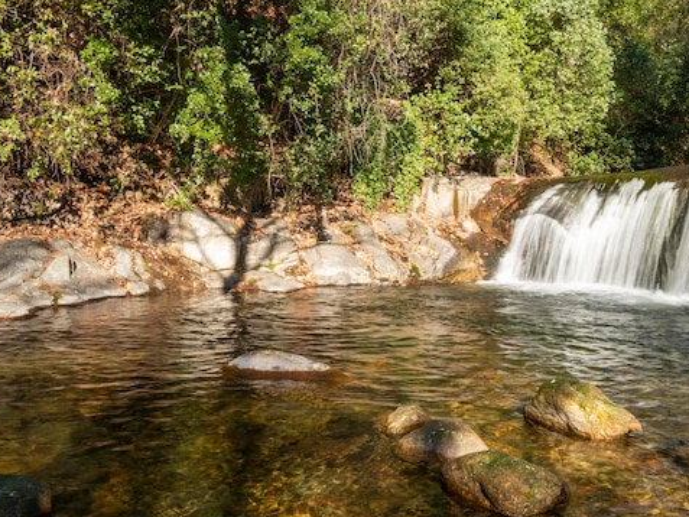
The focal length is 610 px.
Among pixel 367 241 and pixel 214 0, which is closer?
pixel 214 0

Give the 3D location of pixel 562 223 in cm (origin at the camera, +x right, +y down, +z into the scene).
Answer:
(673, -109, 1853)

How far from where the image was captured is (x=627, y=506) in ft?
15.0

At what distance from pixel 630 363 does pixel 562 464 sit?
4.04m

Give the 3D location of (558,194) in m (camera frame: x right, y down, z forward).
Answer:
(6.93, -2.08, 19.49)

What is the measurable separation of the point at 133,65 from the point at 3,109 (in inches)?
118

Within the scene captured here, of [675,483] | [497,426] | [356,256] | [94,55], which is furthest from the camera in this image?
[356,256]

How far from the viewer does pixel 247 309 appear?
13.2 metres

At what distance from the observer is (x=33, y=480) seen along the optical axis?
4.76 m

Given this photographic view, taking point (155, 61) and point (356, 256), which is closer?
point (155, 61)

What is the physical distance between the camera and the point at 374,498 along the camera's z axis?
4.82 metres

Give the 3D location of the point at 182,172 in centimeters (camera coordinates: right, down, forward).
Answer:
(-464, -248, 1802)

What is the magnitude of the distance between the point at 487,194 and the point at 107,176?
1214cm

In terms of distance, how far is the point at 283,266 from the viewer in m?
16.7

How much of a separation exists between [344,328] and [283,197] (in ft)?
29.6

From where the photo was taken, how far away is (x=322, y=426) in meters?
6.34

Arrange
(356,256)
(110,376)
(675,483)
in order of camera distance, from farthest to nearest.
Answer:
(356,256) → (110,376) → (675,483)

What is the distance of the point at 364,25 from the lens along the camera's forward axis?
16.4m

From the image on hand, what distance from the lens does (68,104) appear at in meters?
14.5

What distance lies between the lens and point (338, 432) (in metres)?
6.18

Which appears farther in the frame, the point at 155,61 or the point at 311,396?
the point at 155,61

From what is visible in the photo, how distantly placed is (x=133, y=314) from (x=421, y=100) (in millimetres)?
12193

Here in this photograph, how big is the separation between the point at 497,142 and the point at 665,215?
23.3 feet
